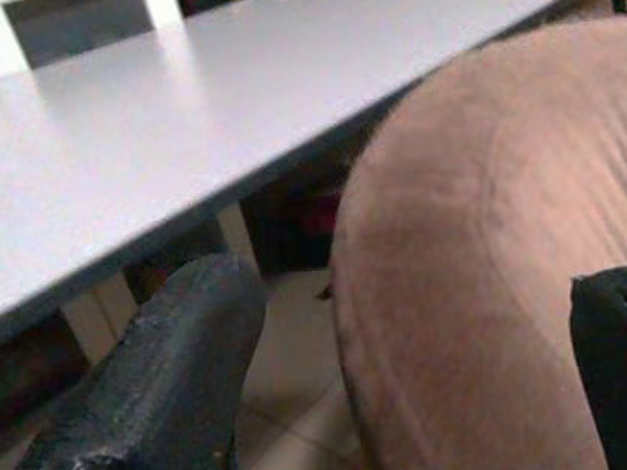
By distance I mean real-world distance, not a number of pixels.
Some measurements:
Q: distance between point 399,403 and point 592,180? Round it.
0.30 m
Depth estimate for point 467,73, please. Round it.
0.55 m
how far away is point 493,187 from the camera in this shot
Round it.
0.42 m
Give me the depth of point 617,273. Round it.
0.08 m
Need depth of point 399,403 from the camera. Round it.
0.31 m
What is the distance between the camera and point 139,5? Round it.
1.14 m
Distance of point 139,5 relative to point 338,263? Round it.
0.90 m
